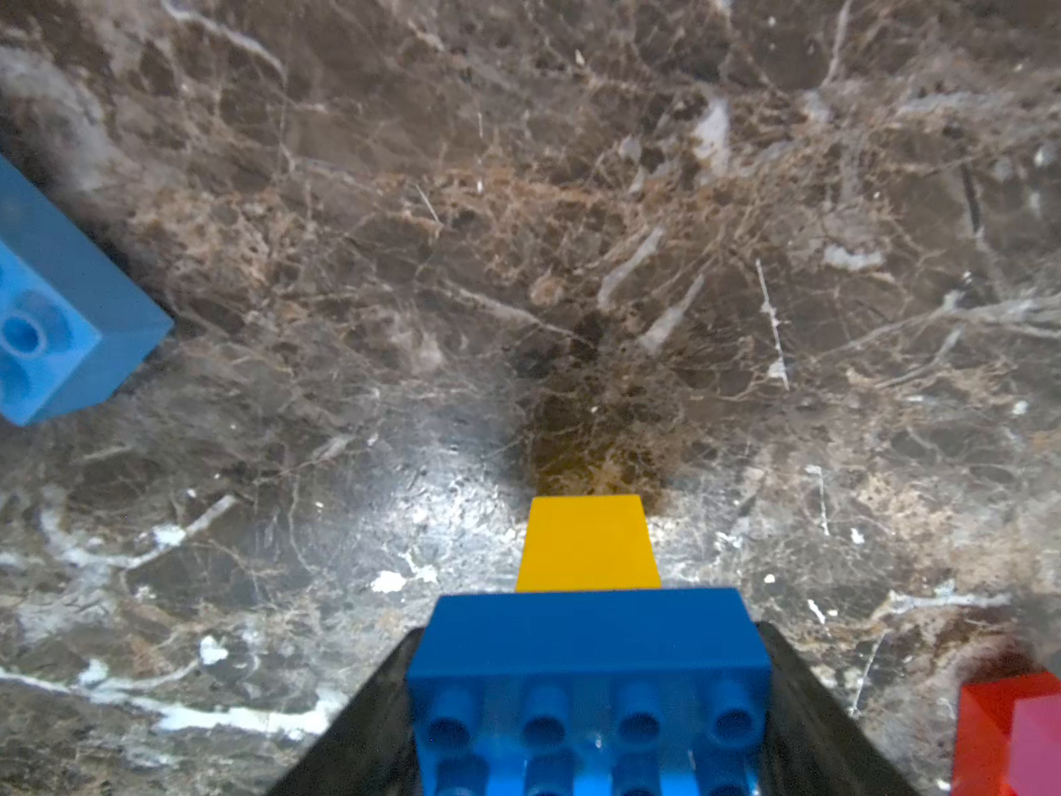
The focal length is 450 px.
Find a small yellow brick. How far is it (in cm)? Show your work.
Location: (587, 545)
Opposite edges: (524, 544), (651, 541)
Apparent size = sqrt((651 - 524)**2 + (544 - 541)**2) = 127 px
True size ~ 3.2 cm
Distance = focal length * true size / apparent size = 450 * 3.2 / 127 = 11.3 cm
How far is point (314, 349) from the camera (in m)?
0.118
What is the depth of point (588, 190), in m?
0.110
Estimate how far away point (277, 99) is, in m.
0.103
